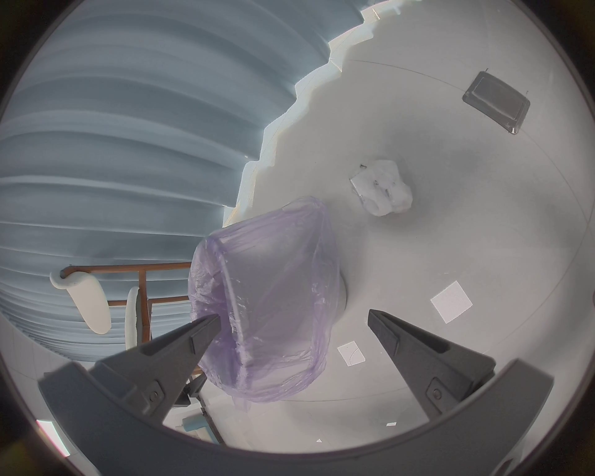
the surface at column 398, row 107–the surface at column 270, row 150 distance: 17.3 in
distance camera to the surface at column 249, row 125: 19.4 in
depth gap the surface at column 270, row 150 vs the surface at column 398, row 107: 12.2 in
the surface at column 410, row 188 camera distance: 9.2 in
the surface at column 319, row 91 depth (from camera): 15.3 in
